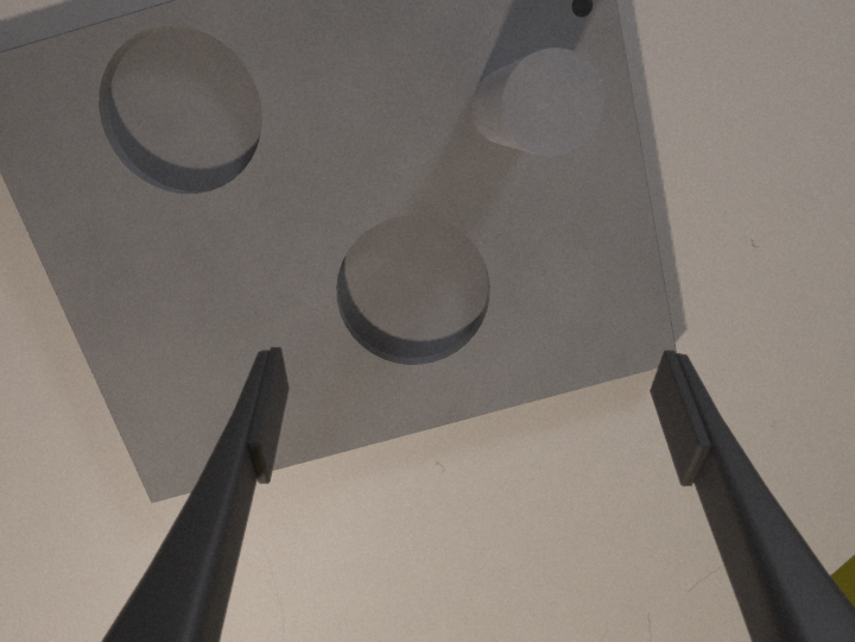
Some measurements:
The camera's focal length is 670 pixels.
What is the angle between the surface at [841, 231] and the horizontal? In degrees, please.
~0°
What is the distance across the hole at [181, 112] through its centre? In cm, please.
~4.6 cm
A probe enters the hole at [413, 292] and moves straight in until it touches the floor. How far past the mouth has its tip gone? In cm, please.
~0.7 cm
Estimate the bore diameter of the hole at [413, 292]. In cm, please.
~4.8 cm
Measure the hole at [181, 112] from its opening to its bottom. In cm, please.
~0.7 cm
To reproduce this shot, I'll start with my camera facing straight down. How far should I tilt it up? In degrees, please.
~17°
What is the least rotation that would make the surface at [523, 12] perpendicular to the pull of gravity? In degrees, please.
~0°
